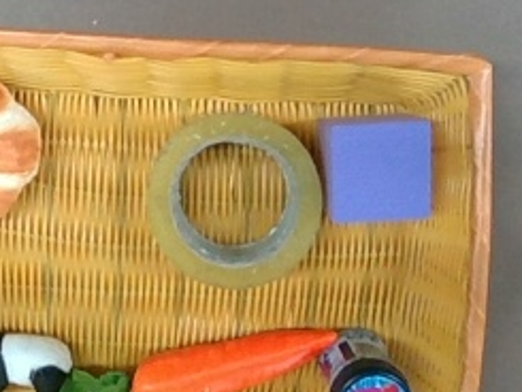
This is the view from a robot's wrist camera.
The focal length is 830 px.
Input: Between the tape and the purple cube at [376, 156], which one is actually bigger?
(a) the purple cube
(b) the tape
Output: b
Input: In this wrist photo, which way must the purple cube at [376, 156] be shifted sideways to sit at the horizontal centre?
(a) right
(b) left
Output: b
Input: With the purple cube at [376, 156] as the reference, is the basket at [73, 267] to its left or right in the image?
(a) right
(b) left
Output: b
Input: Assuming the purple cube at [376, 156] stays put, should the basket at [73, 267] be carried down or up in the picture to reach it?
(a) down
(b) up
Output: b
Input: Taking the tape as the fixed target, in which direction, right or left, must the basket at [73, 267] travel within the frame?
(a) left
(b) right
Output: b
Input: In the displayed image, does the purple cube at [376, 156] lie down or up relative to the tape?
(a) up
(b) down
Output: a
